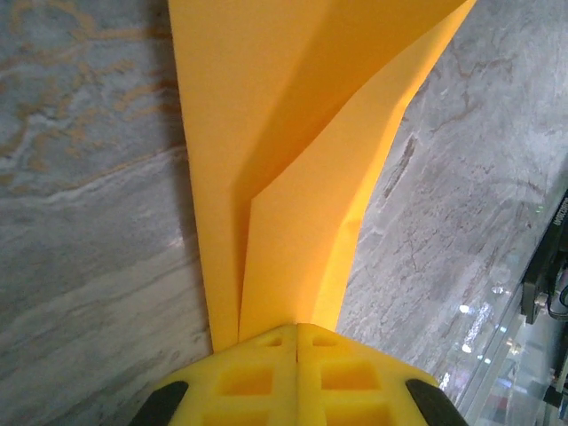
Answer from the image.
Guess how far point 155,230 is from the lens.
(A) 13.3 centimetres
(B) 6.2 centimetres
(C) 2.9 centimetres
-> B
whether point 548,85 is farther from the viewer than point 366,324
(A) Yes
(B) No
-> A
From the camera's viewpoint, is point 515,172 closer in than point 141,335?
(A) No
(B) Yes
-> A
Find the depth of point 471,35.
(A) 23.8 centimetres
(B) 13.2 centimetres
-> B
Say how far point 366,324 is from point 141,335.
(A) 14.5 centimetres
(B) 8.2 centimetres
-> B
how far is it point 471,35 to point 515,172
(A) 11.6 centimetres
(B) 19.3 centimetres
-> A
